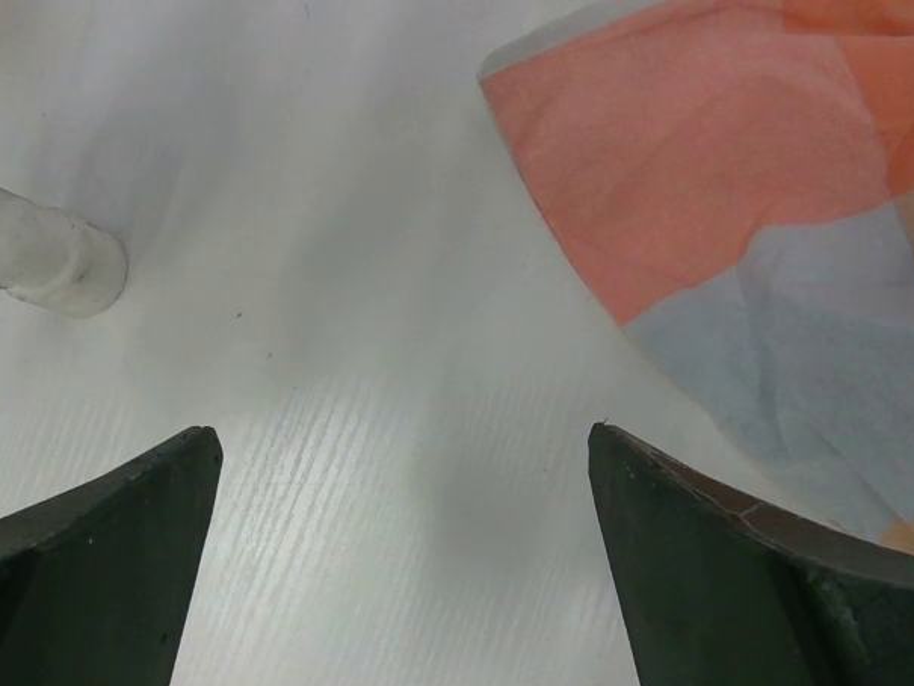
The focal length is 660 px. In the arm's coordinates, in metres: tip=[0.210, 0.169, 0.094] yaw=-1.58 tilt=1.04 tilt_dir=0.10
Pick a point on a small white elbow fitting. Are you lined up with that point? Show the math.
Small white elbow fitting: pixel (3, 241)
Where the gripper would land, going straight down: (448, 444)
Offset right in the picture ≈ -0.142 m
Offset up in the picture ≈ 0.067 m
Picture right, in the arm's axes = (cos(yaw), sin(yaw)) = (cos(-1.58), sin(-1.58)) = (-0.009, -1.000)
Picture up, in the arm's axes = (-sin(yaw), cos(yaw)) = (1.000, -0.009)
Move = offset right × picture right + offset up × picture up = -0.142 × (-0.009, -1.000) + 0.067 × (1.000, -0.009) = (0.068, 0.141) m
New position = tip + move = (0.210, 0.169) + (0.068, 0.141) = (0.278, 0.310) m
Length of the move = √(0.068² + 0.141²) = 0.157 m
Lined up (within 0.02 m)? 0.157 ≥ 0.02, so no
